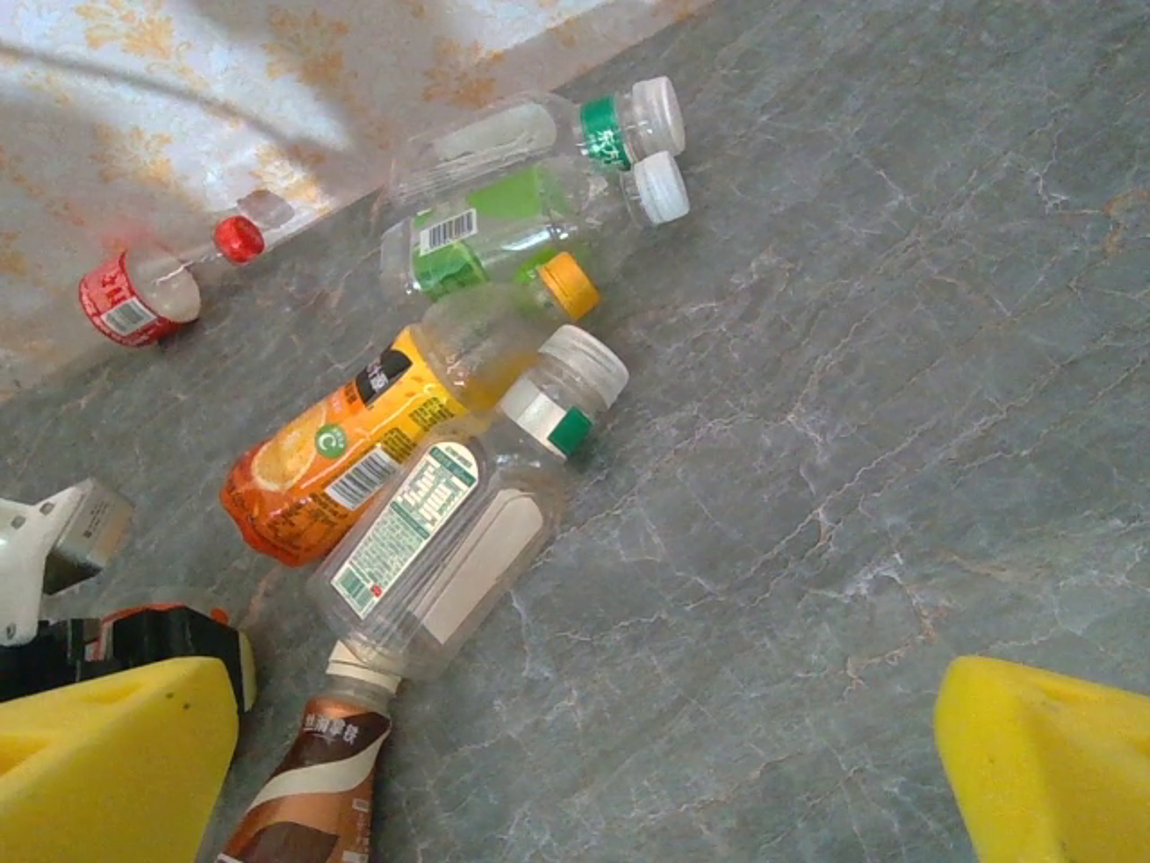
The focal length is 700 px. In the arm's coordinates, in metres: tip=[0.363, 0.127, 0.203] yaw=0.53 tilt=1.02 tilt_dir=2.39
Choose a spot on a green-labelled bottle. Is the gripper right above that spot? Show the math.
Green-labelled bottle: pixel (477, 232)
Going straight down, the gripper lands at: (815, 762)
Error right in the image ≈ -0.116 m
Error up in the image ≈ 0.236 m
Image right, in the arm's axes = (cos(yaw), sin(yaw)) = (cos(0.53), sin(0.53)) = (0.863, 0.506)
Image up, in the arm's axes = (-sin(yaw), cos(yaw)) = (-0.506, 0.863)
Move = error right × image right + error up × image up = -0.116 × (0.863, 0.506) + 0.236 × (-0.506, 0.863) = (-0.220, 0.145) m
Target = tip + move = (0.363, 0.127) + (-0.220, 0.145) = (0.143, 0.272) m
Distance to move = √((-0.220)² + 0.145²) = 0.263 m
Lined up (within 0.02 m)? 0.263 ≥ 0.02, so no
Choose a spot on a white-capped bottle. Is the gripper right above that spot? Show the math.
White-capped bottle: pixel (450, 540)
Going straight down, the gripper lands at: (815, 762)
Error right in the image ≈ -0.118 m
Error up in the image ≈ 0.080 m
Image right, in the arm's axes = (cos(yaw), sin(yaw)) = (cos(0.53), sin(0.53)) = (0.863, 0.506)
Image up, in the arm's axes = (-sin(yaw), cos(yaw)) = (-0.506, 0.863)
Move = error right × image right + error up × image up = -0.118 × (0.863, 0.506) + 0.080 × (-0.506, 0.863) = (-0.142, 0.009) m
Target = tip + move = (0.363, 0.127) + (-0.142, 0.009) = (0.221, 0.136) m
Distance to move = √((-0.142)² + 0.009²) = 0.142 m
Lined up (within 0.02 m)? 0.142 ≥ 0.02, so no
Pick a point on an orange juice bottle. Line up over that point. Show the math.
Orange juice bottle: pixel (351, 448)
Going straight down, the gripper lands at: (815, 762)
Error right in the image ≈ -0.178 m
Error up in the image ≈ 0.132 m
Image right, in the arm's axes = (cos(yaw), sin(yaw)) = (cos(0.53), sin(0.53)) = (0.863, 0.506)
Image up, in the arm's axes = (-sin(yaw), cos(yaw)) = (-0.506, 0.863)
Move = error right × image right + error up × image up = -0.178 × (0.863, 0.506) + 0.132 × (-0.506, 0.863) = (-0.220, 0.024) m
Target = tip + move = (0.363, 0.127) + (-0.220, 0.024) = (0.143, 0.151) m
Distance to move = √((-0.220)² + 0.024²) = 0.221 m
Lined up before the move (within 0.02 m)? 0.221 ≥ 0.02, so no
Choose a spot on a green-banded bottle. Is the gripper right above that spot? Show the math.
Green-banded bottle: pixel (539, 128)
Going straight down, the gripper lands at: (815, 762)
Error right in the image ≈ -0.084 m
Error up in the image ≈ 0.301 m
Image right, in the arm's axes = (cos(yaw), sin(yaw)) = (cos(0.53), sin(0.53)) = (0.863, 0.506)
Image up, in the arm's axes = (-sin(yaw), cos(yaw)) = (-0.506, 0.863)
Move = error right × image right + error up × image up = -0.084 × (0.863, 0.506) + 0.301 × (-0.506, 0.863) = (-0.225, 0.217) m
Target = tip + move = (0.363, 0.127) + (-0.225, 0.217) = (0.138, 0.344) m
Distance to move = √((-0.225)² + 0.217²) = 0.313 m
Lined up (within 0.02 m)? 0.313 ≥ 0.02, so no
